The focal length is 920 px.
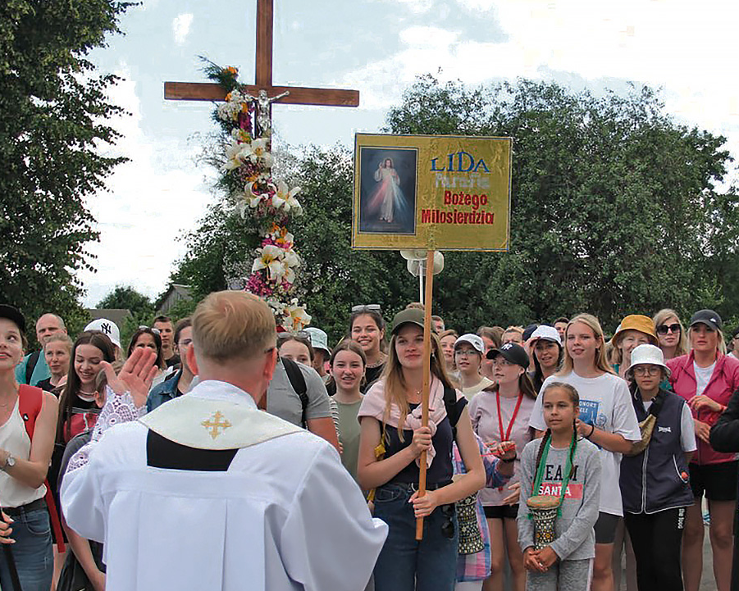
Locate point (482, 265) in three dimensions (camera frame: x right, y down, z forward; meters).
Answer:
(3.18, -0.83, 25.83)

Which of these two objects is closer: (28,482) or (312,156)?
(28,482)

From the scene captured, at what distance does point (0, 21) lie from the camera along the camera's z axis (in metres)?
17.7

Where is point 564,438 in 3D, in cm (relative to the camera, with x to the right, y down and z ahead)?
(115, 84, 535)

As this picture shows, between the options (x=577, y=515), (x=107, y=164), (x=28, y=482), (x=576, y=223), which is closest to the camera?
(x=28, y=482)

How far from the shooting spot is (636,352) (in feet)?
20.6

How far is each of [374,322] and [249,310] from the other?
4075 millimetres

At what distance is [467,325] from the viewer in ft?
86.3

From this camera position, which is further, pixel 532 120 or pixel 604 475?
pixel 532 120

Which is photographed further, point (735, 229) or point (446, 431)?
point (735, 229)

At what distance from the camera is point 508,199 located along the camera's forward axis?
200 inches

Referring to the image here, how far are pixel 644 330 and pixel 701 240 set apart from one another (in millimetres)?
24261

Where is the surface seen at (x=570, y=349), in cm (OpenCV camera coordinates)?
(134, 36, 611)

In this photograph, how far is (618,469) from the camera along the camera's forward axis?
604cm

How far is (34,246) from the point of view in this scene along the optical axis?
63.1 ft

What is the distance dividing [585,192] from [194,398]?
2431cm

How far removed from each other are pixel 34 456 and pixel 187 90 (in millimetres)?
4089

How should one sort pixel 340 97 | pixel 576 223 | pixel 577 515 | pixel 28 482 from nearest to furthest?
1. pixel 28 482
2. pixel 577 515
3. pixel 340 97
4. pixel 576 223

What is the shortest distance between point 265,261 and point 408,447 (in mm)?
2769

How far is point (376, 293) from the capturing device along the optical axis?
25073 mm

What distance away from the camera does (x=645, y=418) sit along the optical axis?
623cm

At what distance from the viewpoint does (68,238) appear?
20.0 meters

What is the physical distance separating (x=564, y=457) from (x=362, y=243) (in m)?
1.73
